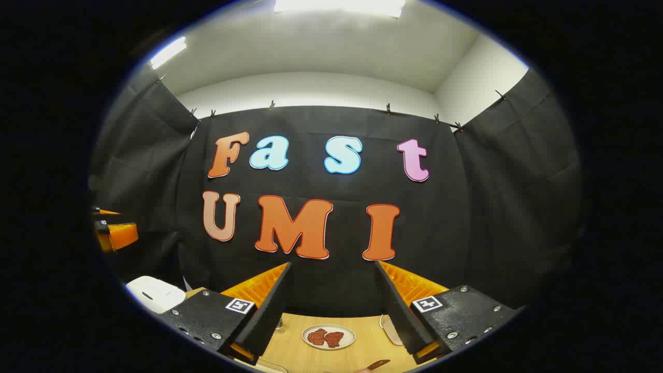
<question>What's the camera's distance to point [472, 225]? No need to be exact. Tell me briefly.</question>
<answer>The depth is 0.65 m.</answer>
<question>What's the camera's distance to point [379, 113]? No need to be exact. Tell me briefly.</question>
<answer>The depth is 0.92 m.</answer>
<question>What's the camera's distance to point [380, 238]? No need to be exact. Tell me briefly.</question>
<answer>The depth is 0.70 m.</answer>
